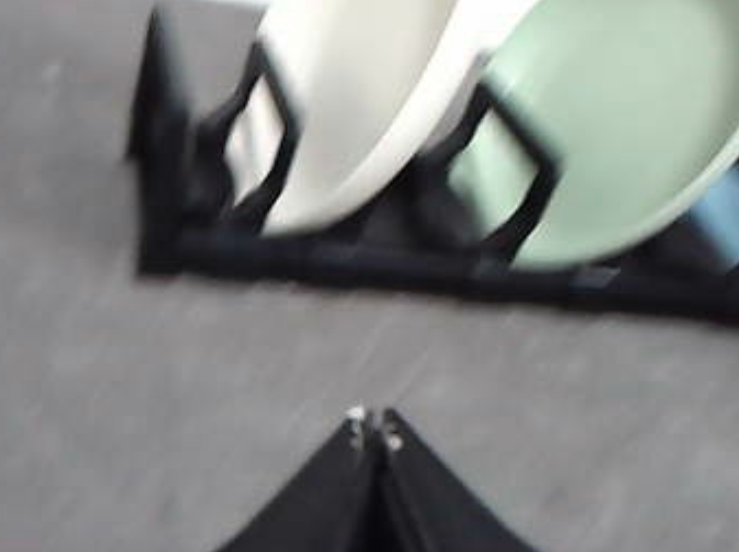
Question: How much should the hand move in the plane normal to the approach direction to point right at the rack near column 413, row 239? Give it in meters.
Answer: right: 0.021 m, down: 0.107 m

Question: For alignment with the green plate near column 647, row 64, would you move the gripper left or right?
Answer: right

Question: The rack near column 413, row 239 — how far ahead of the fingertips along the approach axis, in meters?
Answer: 0.367 m

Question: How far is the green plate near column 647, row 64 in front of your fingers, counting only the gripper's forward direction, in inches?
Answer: 16.0 in

